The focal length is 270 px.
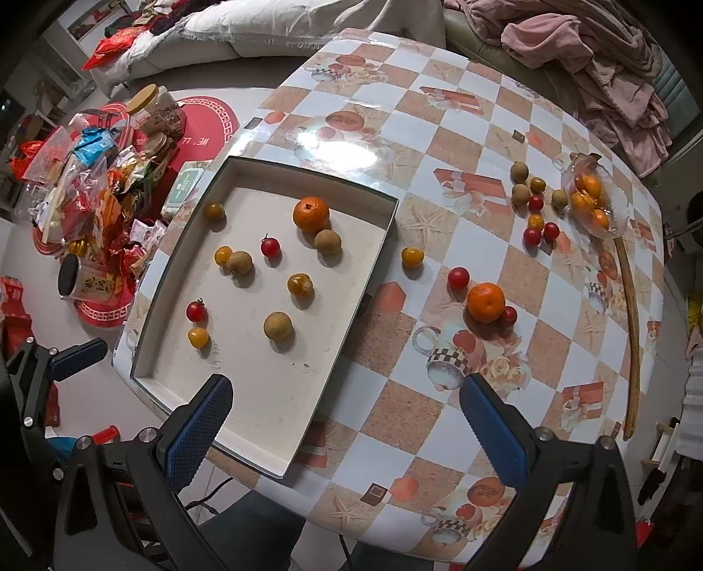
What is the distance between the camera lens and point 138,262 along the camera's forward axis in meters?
0.444

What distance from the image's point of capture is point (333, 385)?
25.3 centimetres

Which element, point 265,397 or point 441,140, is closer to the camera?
point 265,397

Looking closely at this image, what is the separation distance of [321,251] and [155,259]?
0.229m

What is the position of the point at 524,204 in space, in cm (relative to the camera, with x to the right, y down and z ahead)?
(21.2, -11.3, 25.4)

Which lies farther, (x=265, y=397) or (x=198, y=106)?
(x=198, y=106)

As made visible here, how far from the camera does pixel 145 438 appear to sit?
0.062m

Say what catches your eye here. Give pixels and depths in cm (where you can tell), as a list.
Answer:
- clear bag [593, 202]
- yellow tomato [412, 257]: 24.8 cm
- tablecloth [396, 417]: 24.3 cm

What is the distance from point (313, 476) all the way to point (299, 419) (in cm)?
6.8

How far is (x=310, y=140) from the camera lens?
0.981 feet

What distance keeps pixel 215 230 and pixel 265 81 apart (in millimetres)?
1287

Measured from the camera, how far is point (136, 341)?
27.1cm

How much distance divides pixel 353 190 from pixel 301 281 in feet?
0.346

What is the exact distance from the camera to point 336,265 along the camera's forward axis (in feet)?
0.876

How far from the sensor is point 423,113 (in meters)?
0.296

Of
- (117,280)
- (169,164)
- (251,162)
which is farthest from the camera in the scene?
(169,164)

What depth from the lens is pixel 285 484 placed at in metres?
0.233

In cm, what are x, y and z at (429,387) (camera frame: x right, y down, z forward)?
(8.2, 8.5, 24.6)
